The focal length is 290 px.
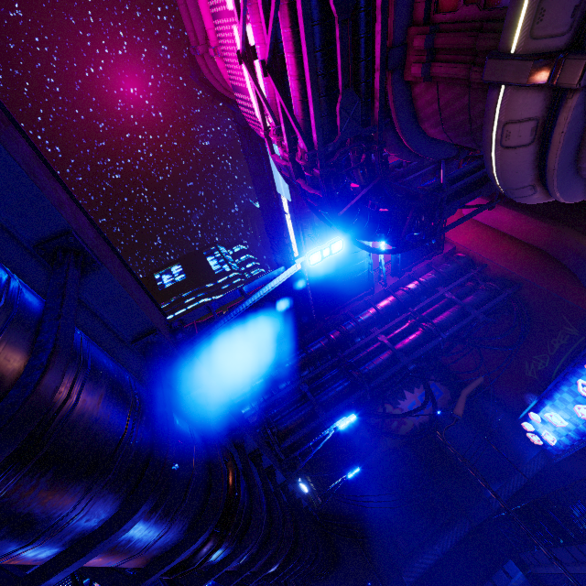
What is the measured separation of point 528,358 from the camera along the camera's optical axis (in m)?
18.8

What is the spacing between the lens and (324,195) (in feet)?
30.6

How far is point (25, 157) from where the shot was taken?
2461mm

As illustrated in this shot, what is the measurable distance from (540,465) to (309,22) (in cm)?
2845

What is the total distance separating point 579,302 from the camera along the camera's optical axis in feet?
48.9

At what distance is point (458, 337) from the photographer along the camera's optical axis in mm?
16578

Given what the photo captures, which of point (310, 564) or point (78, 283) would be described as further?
point (310, 564)

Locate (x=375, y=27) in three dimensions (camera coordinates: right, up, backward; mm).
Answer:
(2079, 6651, -7352)

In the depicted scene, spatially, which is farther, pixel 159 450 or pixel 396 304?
pixel 396 304

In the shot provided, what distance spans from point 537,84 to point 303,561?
13.9m

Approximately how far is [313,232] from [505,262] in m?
24.7

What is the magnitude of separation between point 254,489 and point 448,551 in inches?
887

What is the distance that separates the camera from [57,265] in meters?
2.55

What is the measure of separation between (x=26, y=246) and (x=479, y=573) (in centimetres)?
2835

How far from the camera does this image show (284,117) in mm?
9211

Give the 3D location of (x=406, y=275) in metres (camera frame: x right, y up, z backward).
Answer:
(7.24, 1.13, -18.61)

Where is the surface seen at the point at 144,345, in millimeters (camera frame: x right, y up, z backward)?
(-1905, -674, -3752)

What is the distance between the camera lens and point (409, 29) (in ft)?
25.6

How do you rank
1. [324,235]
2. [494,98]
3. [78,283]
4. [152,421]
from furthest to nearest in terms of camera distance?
[324,235] → [494,98] → [152,421] → [78,283]

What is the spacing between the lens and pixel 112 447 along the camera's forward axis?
2477mm

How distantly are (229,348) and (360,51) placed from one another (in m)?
12.9

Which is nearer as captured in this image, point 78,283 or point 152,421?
point 78,283

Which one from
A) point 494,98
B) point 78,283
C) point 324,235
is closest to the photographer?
point 78,283
